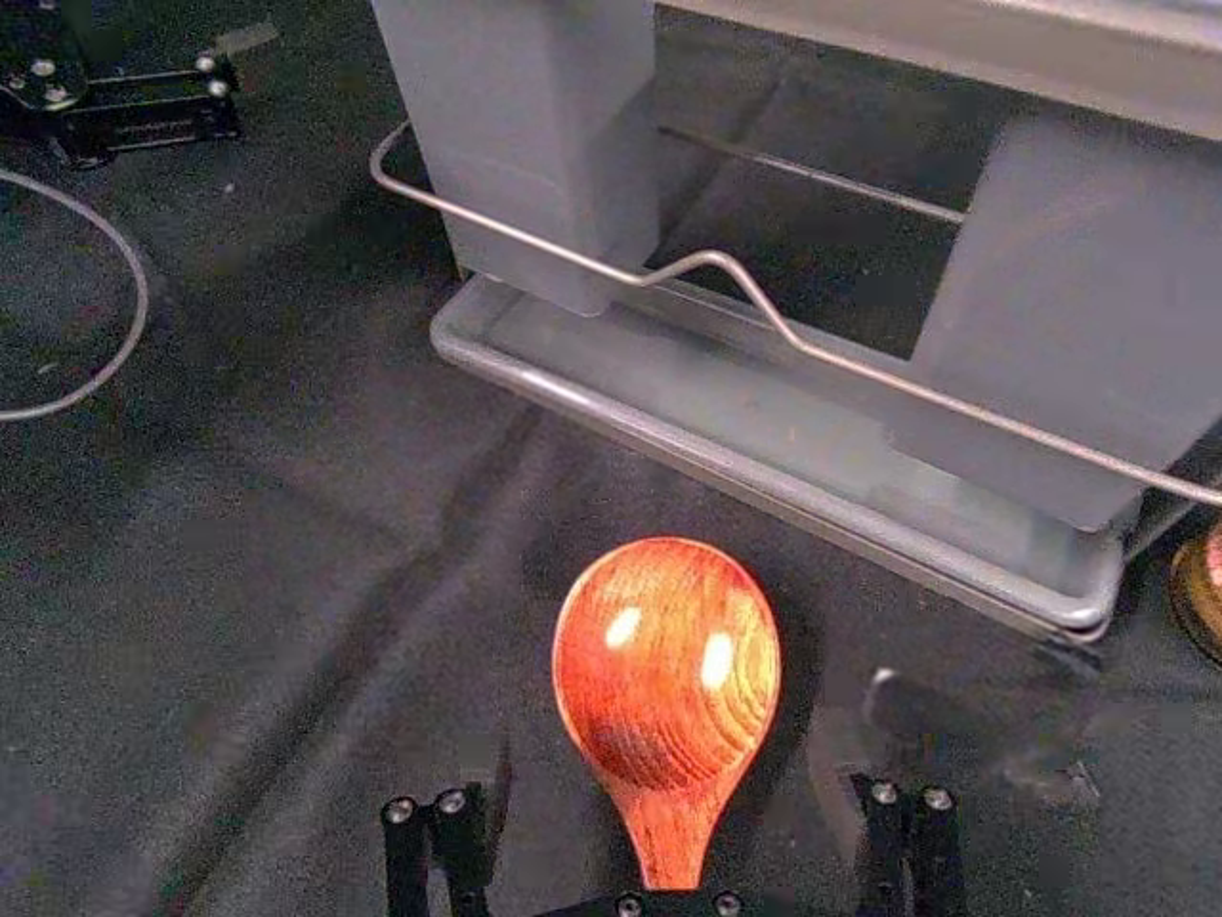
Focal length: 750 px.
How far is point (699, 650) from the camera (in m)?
0.199
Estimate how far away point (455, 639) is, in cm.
23.1
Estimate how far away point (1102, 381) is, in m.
0.152
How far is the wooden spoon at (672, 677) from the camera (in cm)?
19.0
